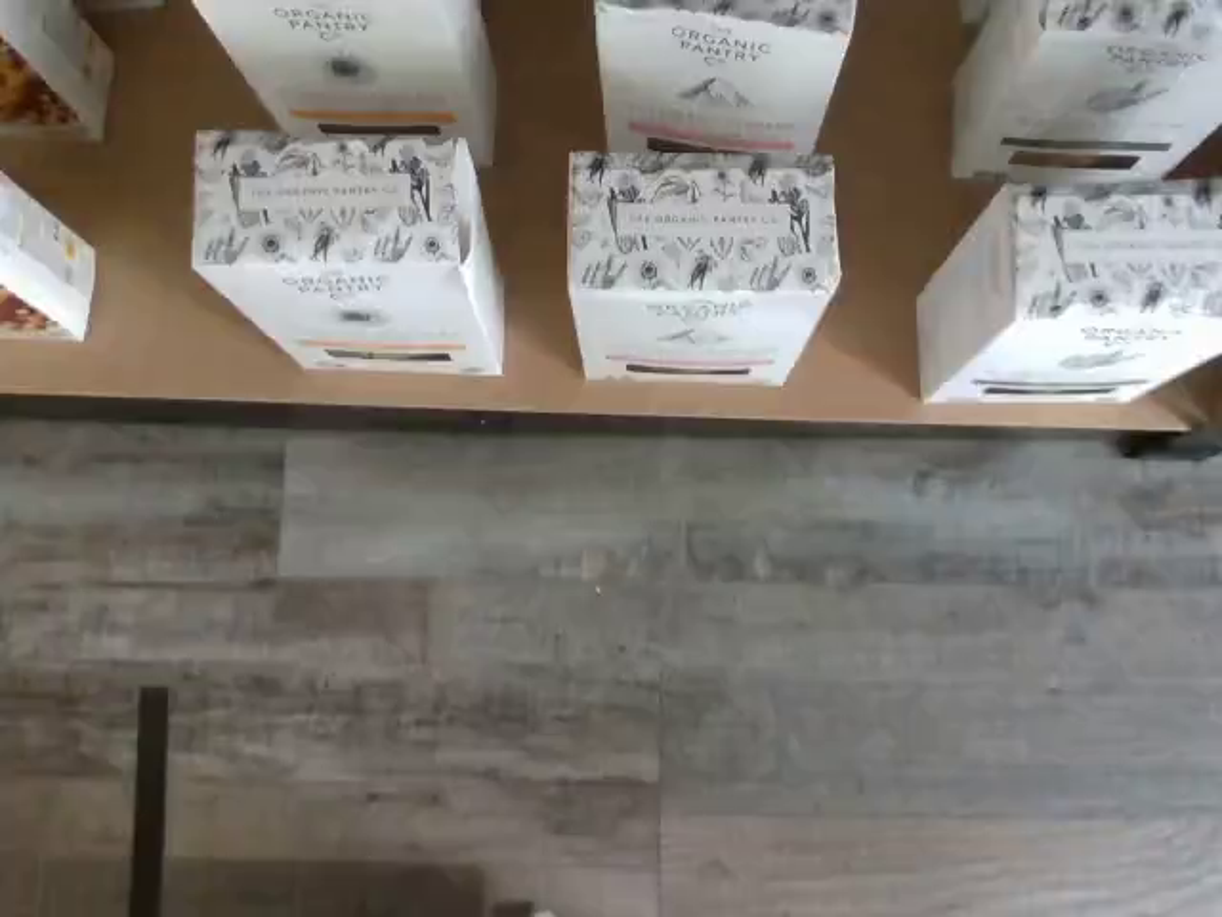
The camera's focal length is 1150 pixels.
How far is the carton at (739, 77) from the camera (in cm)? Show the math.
Actual size ≈ 12.0 cm
Edges: (602, 77), (837, 77)
Size in the image = 837 - 602 = 235 px
Depth = focal length · actual size / size in the image = 1150 · 12.0 / 235 = 58.7 cm
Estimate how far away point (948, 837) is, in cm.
71.1
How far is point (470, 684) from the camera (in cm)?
72.9
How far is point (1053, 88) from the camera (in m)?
0.589
